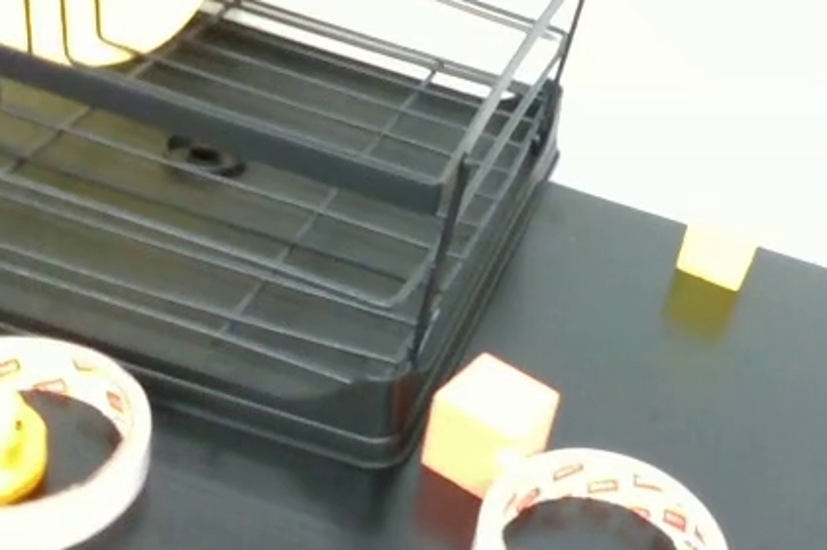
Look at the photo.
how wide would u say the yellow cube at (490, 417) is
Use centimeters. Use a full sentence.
A gripper closing on the yellow cube at (490, 417) needs an opening of about 4.4 cm.
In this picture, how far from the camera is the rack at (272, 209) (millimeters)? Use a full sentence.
In this image, the depth of the rack at (272, 209) is roughly 570 mm.
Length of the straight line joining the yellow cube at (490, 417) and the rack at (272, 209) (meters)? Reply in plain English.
Straight-line distance, the yellow cube at (490, 417) to the rack at (272, 209): 0.188 m.
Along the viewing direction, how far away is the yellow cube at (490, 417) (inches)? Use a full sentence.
The z-distance from the camera to the yellow cube at (490, 417) is 17.7 in.
